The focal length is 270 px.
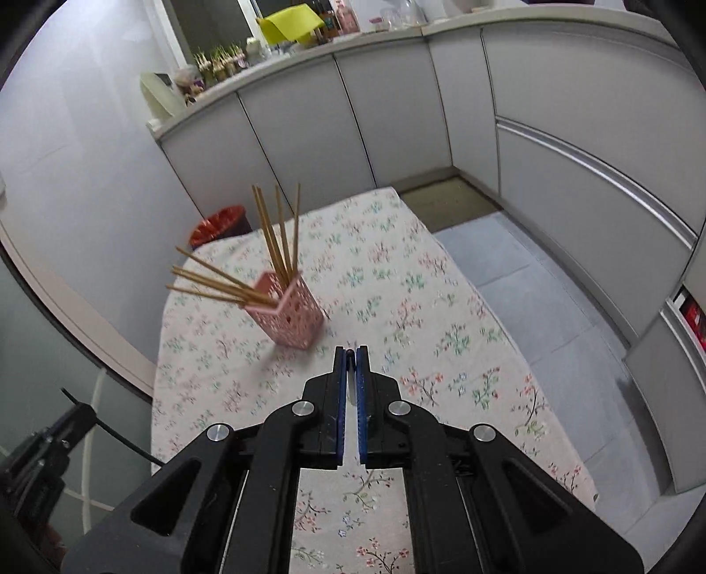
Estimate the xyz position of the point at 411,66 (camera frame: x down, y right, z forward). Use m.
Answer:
(-0.925, 0.239, 0.837)

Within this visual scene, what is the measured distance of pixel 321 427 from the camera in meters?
0.075

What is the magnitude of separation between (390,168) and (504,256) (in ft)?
2.155

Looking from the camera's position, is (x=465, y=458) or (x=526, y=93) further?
(x=526, y=93)

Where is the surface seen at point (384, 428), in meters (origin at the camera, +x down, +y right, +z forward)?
(0.042, 0.009, 0.074)

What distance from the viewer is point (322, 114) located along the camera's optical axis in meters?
0.938

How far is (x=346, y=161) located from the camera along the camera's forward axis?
3.618 feet

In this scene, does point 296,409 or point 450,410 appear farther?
point 450,410

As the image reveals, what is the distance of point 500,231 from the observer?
0.906m

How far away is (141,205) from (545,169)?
1291 mm

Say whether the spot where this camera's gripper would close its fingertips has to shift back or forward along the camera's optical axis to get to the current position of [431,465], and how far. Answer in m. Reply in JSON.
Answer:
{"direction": "back", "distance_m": 0.075}

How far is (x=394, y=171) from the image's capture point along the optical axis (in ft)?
3.870

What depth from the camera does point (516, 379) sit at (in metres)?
0.272

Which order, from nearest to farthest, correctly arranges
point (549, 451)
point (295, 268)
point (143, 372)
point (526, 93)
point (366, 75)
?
point (549, 451) < point (295, 268) < point (143, 372) < point (526, 93) < point (366, 75)

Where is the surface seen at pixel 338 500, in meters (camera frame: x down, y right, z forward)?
(0.240, -0.018, 0.240)

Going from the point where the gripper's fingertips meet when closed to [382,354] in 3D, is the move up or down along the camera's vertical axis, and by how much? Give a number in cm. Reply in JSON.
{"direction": "down", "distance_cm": 5.3}

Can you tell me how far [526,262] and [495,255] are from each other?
11.4 cm

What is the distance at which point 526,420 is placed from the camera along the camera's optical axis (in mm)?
234

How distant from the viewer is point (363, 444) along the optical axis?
0.227ft

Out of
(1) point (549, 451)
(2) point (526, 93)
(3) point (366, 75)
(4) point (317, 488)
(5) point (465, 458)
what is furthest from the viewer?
(3) point (366, 75)

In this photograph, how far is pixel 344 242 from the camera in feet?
1.850

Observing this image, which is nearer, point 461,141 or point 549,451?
point 549,451

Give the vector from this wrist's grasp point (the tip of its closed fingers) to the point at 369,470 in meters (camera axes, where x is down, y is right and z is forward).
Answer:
(0.169, 0.017, 0.128)

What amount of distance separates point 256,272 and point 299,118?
0.736 meters

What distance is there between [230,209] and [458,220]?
37.34 inches

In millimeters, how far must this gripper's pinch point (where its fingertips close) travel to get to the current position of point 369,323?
281

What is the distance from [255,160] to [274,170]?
0.095 meters
